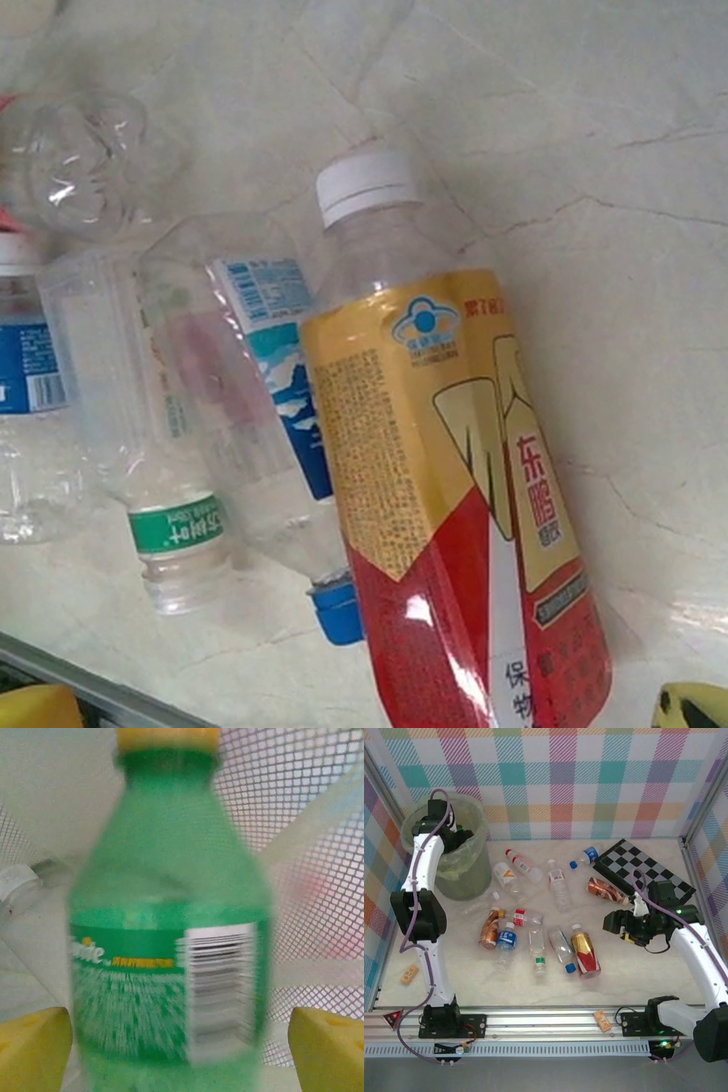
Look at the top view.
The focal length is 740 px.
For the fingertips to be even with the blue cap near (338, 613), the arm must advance 144 mm.
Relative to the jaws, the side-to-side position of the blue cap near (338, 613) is 7 mm to the left.
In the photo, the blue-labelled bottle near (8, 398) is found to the left of the gripper.
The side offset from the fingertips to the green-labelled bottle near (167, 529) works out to 83 mm to the left.
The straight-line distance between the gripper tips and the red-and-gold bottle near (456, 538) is 111 mm.
